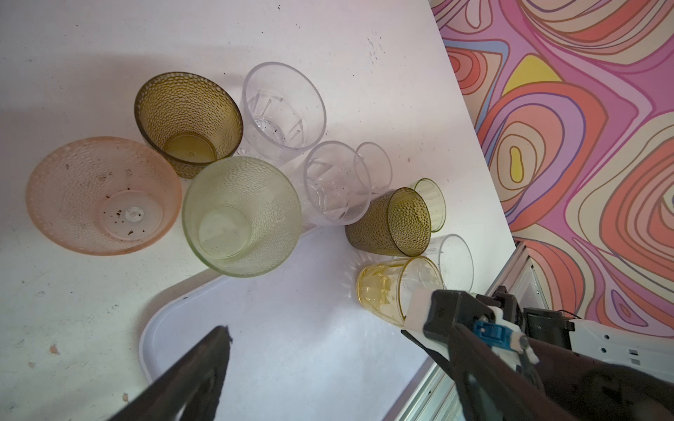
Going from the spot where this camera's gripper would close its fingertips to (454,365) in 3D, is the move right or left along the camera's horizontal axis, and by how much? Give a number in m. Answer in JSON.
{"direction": "right", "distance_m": 0.045}

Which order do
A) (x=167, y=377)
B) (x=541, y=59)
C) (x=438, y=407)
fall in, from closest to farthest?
(x=167, y=377) → (x=438, y=407) → (x=541, y=59)

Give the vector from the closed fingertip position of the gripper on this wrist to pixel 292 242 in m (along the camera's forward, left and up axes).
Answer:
(0.084, 0.034, 0.025)

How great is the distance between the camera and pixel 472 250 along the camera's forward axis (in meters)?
0.53

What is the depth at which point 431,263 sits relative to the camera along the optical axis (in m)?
0.29

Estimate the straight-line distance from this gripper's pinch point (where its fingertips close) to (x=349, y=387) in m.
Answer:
0.27

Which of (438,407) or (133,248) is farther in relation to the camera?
(438,407)

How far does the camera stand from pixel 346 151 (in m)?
0.26

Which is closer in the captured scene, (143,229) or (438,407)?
(143,229)

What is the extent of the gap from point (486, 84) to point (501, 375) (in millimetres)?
756

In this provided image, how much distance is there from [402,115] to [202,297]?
1.426 ft

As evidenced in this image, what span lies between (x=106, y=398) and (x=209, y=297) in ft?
0.31

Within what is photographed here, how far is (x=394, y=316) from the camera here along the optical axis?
266mm

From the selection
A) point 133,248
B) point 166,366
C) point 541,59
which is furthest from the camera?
point 541,59

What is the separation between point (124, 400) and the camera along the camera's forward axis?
0.632 feet

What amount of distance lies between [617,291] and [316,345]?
0.74m

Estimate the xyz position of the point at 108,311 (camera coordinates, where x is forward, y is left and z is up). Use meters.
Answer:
(0.197, 0.192, -0.082)

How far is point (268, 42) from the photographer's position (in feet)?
1.08

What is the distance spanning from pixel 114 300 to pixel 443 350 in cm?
26.4

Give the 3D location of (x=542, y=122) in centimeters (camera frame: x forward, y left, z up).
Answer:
(57.1, -49.4, 19.0)

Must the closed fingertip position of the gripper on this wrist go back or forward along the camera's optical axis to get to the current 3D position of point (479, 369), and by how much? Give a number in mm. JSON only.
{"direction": "back", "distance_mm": 20}

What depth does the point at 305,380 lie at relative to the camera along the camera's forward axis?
27.3cm

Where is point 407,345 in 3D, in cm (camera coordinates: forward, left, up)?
(37.0, -10.8, -20.4)

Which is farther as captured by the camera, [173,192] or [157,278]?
[157,278]

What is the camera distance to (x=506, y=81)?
60.1 centimetres

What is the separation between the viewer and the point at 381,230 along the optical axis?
0.27 meters

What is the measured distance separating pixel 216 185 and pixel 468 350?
17.8cm
